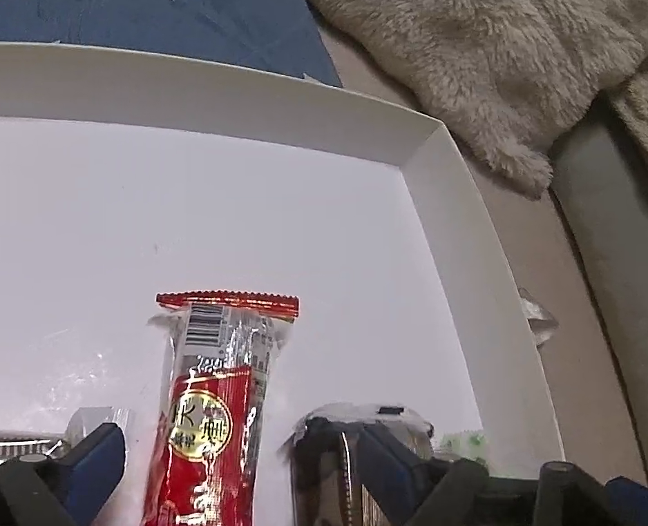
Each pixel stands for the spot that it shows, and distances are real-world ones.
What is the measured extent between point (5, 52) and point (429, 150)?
274mm

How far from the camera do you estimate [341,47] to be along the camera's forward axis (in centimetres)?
45.3

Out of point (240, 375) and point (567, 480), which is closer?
point (567, 480)

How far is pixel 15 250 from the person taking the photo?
0.679ft

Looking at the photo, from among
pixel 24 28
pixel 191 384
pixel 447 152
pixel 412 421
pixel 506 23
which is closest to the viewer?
pixel 191 384

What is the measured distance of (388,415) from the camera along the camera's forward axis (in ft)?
0.753

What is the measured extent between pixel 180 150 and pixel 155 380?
0.137 metres

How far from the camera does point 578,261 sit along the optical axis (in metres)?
0.514

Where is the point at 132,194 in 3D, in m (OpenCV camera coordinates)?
(-0.098, -0.037, 0.253)

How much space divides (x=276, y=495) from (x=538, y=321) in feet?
0.872

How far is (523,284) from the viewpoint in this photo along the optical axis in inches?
16.81

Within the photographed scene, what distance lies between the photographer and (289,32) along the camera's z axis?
387 mm

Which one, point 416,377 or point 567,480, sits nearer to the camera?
point 567,480

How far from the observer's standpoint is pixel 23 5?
27.4 centimetres

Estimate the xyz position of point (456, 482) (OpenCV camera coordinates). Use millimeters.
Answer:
(28, 42, 93)

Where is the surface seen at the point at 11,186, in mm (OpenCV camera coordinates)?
(-153, -42, 221)

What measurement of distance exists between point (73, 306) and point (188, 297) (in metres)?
0.053

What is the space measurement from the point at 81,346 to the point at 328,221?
0.165 metres

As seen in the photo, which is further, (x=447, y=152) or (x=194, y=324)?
(x=447, y=152)

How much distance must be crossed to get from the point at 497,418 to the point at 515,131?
279mm

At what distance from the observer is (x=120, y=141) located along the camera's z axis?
26.6 centimetres

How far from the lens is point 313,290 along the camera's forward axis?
280 millimetres

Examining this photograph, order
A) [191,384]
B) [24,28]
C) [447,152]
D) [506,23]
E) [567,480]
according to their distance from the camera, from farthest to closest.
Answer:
[506,23] > [447,152] > [24,28] > [191,384] > [567,480]
